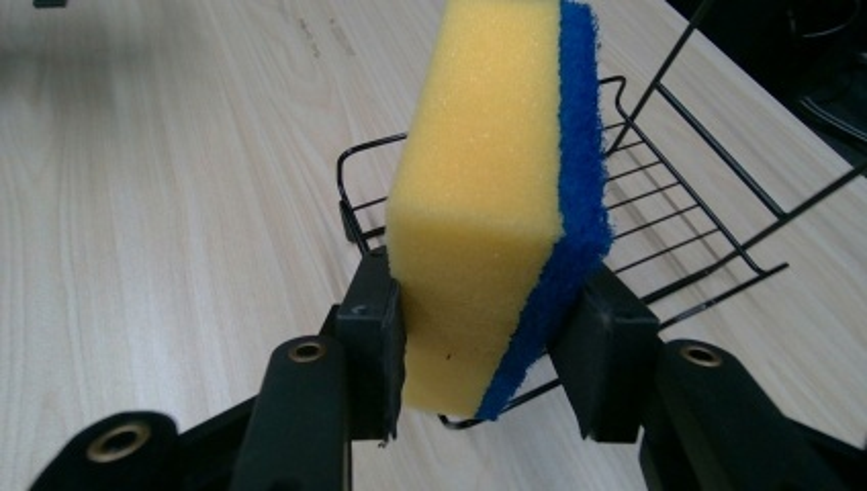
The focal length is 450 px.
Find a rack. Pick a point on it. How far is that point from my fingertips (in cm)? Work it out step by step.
Where the fingertips would meet: pixel (467, 271), depth ≈ 11.2 cm
Rack: pixel (690, 215), depth ≈ 30.3 cm
Forward = object depth − fingertip depth = 30.3 − 11.2 = 19.1 cm
Right of the fingertips ≈ 16.8 cm
Down from the fingertips ≈ -2.7 cm
Total distance = √(forward² + right² + down²) = √(19.1² + 16.8² + (-2.7)²) = 25.6 cm
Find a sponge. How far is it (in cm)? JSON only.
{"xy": [497, 232], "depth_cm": 6.3}
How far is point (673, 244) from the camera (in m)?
0.290
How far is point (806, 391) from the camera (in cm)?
24.8
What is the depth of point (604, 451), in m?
0.223
